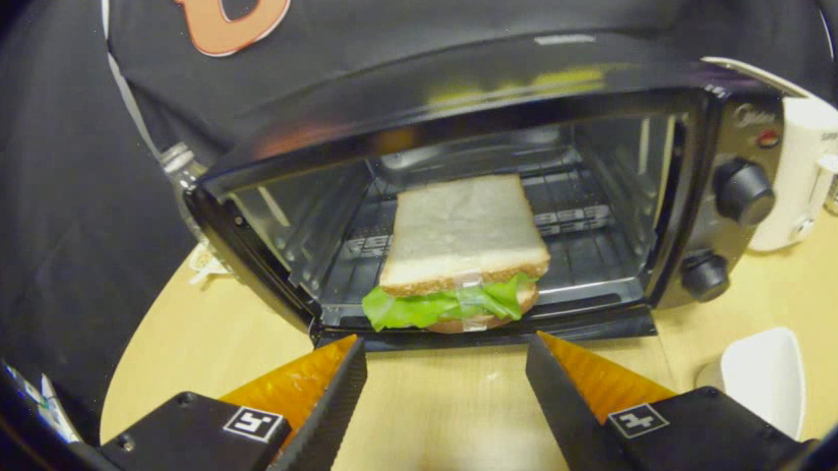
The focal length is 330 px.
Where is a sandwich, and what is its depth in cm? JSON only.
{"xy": [467, 260], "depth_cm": 21.3}
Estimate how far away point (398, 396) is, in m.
0.216
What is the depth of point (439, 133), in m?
0.137
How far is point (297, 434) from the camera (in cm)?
6.7
